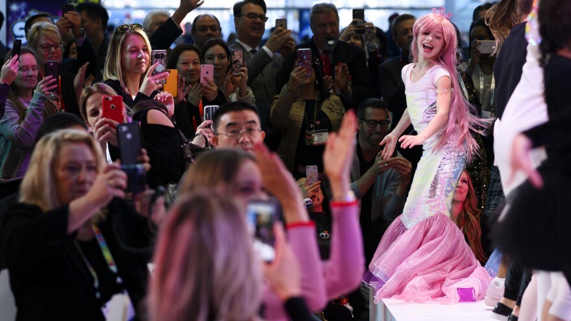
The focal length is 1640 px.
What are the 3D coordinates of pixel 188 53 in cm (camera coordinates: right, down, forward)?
(-60, -66, 1013)

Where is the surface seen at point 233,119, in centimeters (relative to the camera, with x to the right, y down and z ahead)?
(-21, -17, 670)

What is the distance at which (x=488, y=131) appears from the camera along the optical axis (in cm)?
1083

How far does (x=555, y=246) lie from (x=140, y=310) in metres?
1.38

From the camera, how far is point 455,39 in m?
8.91

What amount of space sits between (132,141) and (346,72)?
19.3ft

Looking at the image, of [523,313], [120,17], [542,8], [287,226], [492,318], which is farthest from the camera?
[120,17]

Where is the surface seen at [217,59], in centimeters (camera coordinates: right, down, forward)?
(-45, -66, 1072)

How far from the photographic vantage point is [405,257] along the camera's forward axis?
8891 millimetres

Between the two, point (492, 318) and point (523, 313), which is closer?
point (523, 313)

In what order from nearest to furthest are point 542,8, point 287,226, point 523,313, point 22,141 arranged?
point 287,226
point 542,8
point 523,313
point 22,141

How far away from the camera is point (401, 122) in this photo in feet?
30.2

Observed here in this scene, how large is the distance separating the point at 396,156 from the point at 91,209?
565cm

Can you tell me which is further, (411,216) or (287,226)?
(411,216)

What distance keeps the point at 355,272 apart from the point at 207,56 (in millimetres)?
6463

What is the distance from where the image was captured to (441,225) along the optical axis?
350 inches

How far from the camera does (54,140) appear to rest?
4.97 m

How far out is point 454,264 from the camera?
882 centimetres

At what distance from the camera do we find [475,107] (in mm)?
9378

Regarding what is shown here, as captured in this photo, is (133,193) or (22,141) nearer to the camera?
(133,193)

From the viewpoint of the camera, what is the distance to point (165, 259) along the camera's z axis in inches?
129

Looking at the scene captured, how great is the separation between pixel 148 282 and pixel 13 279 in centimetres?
41

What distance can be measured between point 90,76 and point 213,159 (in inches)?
279
